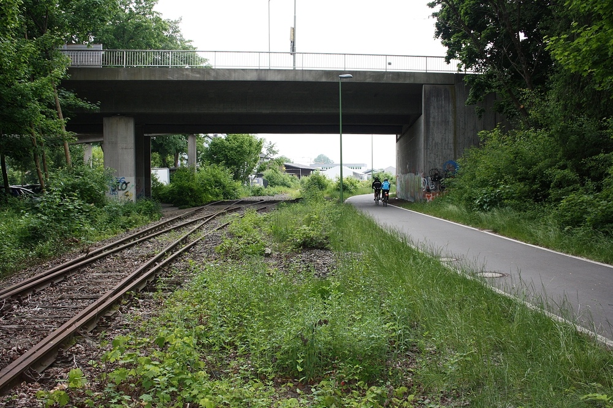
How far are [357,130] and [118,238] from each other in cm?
2329

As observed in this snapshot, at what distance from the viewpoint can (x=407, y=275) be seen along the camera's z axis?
21.1ft

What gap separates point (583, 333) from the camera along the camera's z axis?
4223 millimetres

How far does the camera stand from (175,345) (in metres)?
4.10

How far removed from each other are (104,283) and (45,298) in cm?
102

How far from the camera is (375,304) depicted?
215 inches

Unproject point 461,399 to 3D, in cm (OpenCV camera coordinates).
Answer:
(121, 153, 339)

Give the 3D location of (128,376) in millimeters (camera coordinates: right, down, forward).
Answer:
(-1509, 1462, 3686)

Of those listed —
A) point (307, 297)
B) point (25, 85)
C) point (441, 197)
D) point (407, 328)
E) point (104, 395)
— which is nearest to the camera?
point (104, 395)

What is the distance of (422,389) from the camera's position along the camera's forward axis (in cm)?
371

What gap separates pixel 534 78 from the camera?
65.8 ft

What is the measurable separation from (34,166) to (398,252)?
23572 millimetres

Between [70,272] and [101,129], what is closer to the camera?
[70,272]

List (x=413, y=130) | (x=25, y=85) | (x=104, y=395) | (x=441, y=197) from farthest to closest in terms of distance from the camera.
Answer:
1. (x=413, y=130)
2. (x=441, y=197)
3. (x=25, y=85)
4. (x=104, y=395)

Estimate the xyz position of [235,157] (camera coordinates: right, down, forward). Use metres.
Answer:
(-7.63, -5.05, 46.88)

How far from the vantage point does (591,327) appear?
4.62 m

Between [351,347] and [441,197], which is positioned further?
[441,197]

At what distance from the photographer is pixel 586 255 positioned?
29.6ft

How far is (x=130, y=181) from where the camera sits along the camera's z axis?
2591cm

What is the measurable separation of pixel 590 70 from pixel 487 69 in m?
13.5

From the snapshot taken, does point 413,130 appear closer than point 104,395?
No

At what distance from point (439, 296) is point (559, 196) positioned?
9.45 m

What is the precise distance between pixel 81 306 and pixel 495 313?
18.3 ft
